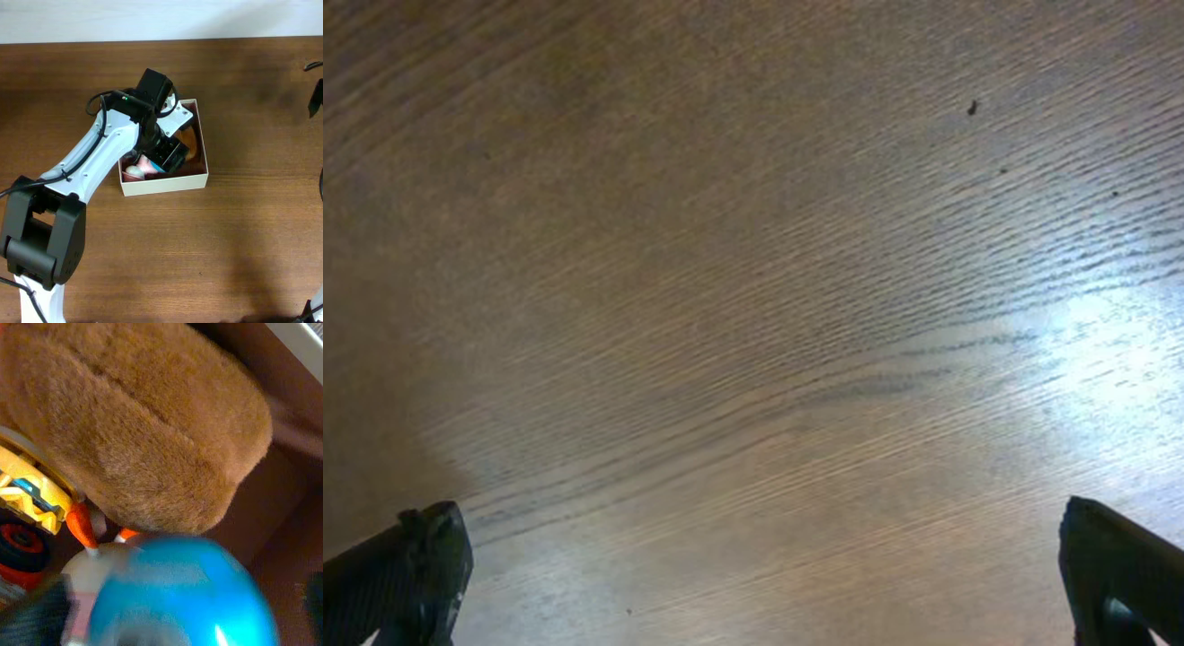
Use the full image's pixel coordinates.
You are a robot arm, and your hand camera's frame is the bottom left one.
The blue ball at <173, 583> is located 1.7 centimeters from the end effector's fingertips.
